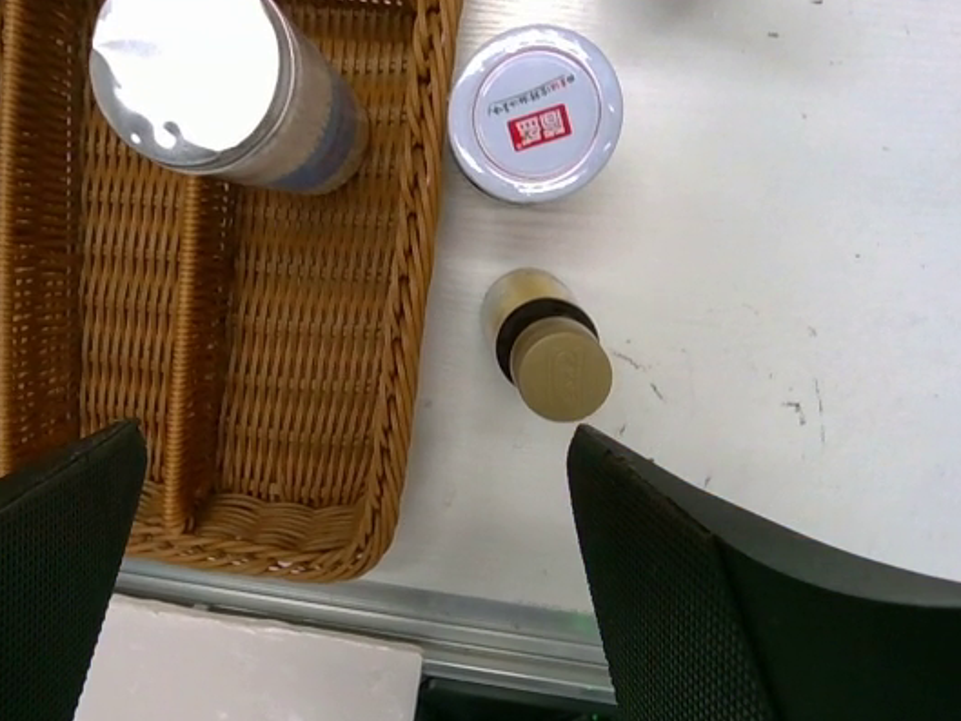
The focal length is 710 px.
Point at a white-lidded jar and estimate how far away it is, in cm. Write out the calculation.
Location: (208, 79)
Endpoints: (151, 157), (291, 26)
Span in pixels = √((291 - 151)² + (157 - 26)²) = 192 px
Actual span ≈ 5.4 cm
Depth = focal length · actual span / span in pixels = 710 · 5.4 / 192 = 20.0 cm
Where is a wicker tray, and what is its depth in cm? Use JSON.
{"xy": [22, 286], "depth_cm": 33.0}
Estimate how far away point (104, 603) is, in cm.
13.1
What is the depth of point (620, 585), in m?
0.115
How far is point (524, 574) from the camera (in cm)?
38.4
